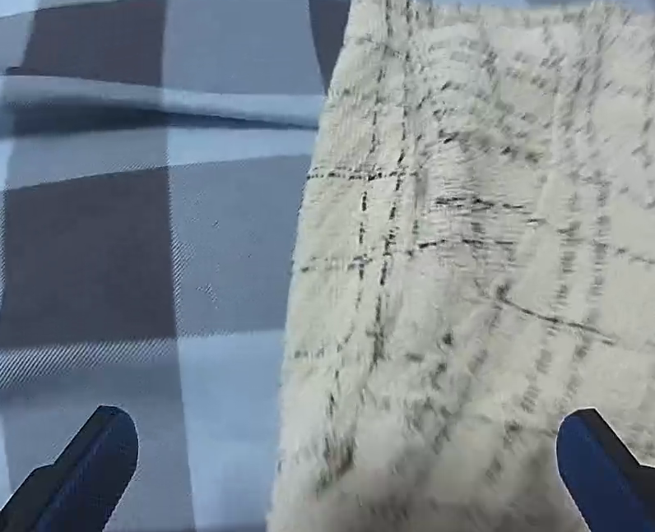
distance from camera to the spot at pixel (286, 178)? 21.8 centimetres
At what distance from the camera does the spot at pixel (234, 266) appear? 20.2 centimetres
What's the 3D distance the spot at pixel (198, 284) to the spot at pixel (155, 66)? 11.1 centimetres
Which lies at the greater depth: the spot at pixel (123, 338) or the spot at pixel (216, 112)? the spot at pixel (216, 112)
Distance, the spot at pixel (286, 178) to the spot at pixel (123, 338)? 9.6 centimetres
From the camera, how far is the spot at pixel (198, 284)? 19.7 centimetres
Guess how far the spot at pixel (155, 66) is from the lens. 22.1 centimetres
